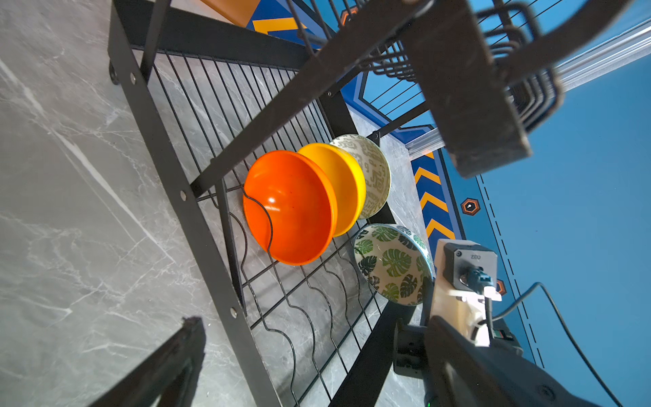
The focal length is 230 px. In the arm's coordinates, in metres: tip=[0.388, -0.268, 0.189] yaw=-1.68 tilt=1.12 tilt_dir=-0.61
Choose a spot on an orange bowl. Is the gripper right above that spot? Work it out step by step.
Orange bowl: at (288, 182)
Where the gripper would land: (187, 322)
Gap right in the image ~ 0.053 m
Gap up in the image ~ 0.128 m
Image right, in the arm's axes = (cos(yaw), sin(yaw)) = (cos(-1.68), sin(-1.68)) = (-0.109, -0.994)
Image up, in the arm's axes = (-sin(yaw), cos(yaw)) = (0.994, -0.109)
Move = gap right * image right + gap up * image up = 0.053 * (-0.109, -0.994) + 0.128 * (0.994, -0.109) = (0.121, -0.067) m
Target = tip + move = (0.388, -0.268) + (0.121, -0.067) = (0.509, -0.335) m
Distance to move = sqrt(0.121**2 + (-0.067)**2) = 0.138 m
Lined up (within 0.02 m)? 0.138 >= 0.02, so no
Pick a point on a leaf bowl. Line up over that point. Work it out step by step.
Leaf bowl: at (392, 253)
Where the gripper would land: (187, 322)
Gap right in the image ~ 0.264 m
Gap up in the image ~ 0.088 m
Image right, in the arm's axes = (cos(yaw), sin(yaw)) = (cos(-1.68), sin(-1.68)) = (-0.109, -0.994)
Image up, in the arm's axes = (-sin(yaw), cos(yaw)) = (0.994, -0.109)
Move = gap right * image right + gap up * image up = 0.264 * (-0.109, -0.994) + 0.088 * (0.994, -0.109) = (0.059, -0.272) m
Target = tip + move = (0.388, -0.268) + (0.059, -0.272) = (0.447, -0.540) m
Distance to move = sqrt(0.059**2 + (-0.272)**2) = 0.278 m
Lined up to begin with (within 0.02 m)? 0.278 >= 0.02, so no
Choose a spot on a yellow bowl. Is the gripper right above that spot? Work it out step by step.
Yellow bowl: at (342, 170)
Where the gripper would land: (187, 322)
Gap right in the image ~ 0.093 m
Gap up in the image ~ 0.140 m
Image right, in the arm's axes = (cos(yaw), sin(yaw)) = (cos(-1.68), sin(-1.68)) = (-0.109, -0.994)
Image up, in the arm's axes = (-sin(yaw), cos(yaw)) = (0.994, -0.109)
Move = gap right * image right + gap up * image up = 0.093 * (-0.109, -0.994) + 0.140 * (0.994, -0.109) = (0.129, -0.108) m
Target = tip + move = (0.388, -0.268) + (0.129, -0.108) = (0.517, -0.376) m
Distance to move = sqrt(0.129**2 + (-0.108)**2) = 0.168 m
Lined up (within 0.02 m)? 0.168 >= 0.02, so no
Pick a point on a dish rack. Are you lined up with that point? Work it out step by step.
Dish rack: at (249, 85)
Where the gripper would land: (187, 322)
Gap right in the image ~ 0.014 m
Gap up in the image ~ 0.283 m
Image right, in the arm's axes = (cos(yaw), sin(yaw)) = (cos(-1.68), sin(-1.68)) = (-0.109, -0.994)
Image up, in the arm's axes = (-sin(yaw), cos(yaw)) = (0.994, -0.109)
Move = gap right * image right + gap up * image up = 0.014 * (-0.109, -0.994) + 0.283 * (0.994, -0.109) = (0.280, -0.045) m
Target = tip + move = (0.388, -0.268) + (0.280, -0.045) = (0.668, -0.313) m
Distance to move = sqrt(0.280**2 + (-0.045)**2) = 0.284 m
Lined up (within 0.02 m)? 0.284 >= 0.02, so no
